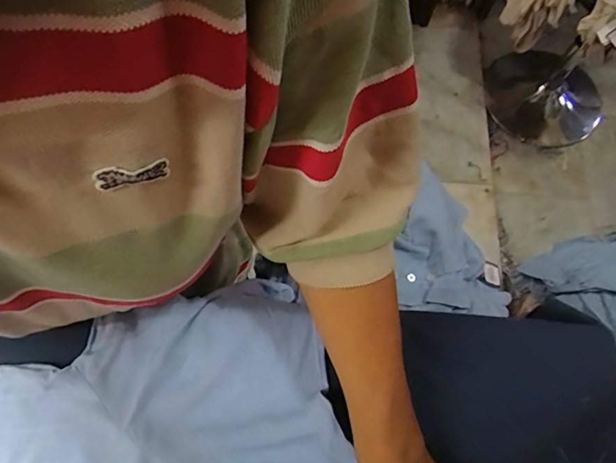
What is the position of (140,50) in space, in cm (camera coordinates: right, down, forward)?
(-5.8, -6.2, 15.6)

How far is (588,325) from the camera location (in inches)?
15.22

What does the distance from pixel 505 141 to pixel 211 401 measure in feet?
4.620

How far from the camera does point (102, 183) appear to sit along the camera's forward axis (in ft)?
0.632

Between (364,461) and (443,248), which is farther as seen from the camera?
(443,248)

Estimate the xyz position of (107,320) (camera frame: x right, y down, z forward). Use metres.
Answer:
(-0.168, 0.074, 0.372)

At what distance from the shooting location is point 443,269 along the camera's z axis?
0.619 m

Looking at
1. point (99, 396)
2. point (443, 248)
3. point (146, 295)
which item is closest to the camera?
point (146, 295)

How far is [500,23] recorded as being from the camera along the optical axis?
1496 millimetres

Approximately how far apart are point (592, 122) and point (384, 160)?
1.755 meters

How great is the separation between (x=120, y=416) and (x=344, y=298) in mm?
200

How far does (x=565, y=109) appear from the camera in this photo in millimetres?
1567

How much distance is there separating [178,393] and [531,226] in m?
1.295

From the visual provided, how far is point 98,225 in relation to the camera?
0.704ft

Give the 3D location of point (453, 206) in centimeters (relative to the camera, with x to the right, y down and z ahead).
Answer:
(22.5, -3.8, 71.8)

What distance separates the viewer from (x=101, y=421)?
34.9cm

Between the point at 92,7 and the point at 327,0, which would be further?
the point at 327,0

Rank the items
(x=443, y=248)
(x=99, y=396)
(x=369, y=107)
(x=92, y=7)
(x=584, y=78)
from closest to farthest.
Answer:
(x=92, y=7) < (x=369, y=107) < (x=99, y=396) < (x=443, y=248) < (x=584, y=78)

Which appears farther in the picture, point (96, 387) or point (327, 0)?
point (96, 387)

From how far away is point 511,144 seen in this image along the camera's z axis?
1.492 meters

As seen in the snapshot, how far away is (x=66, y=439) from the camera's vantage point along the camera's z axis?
1.130ft

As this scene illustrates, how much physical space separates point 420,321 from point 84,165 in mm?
298

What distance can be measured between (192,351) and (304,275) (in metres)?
0.128
